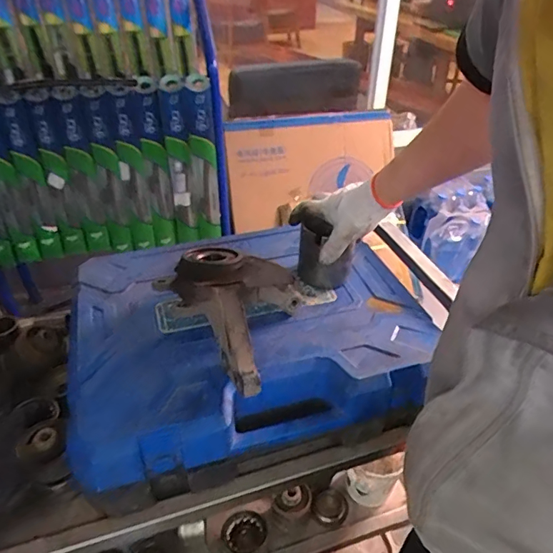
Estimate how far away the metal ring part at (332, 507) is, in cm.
87.5
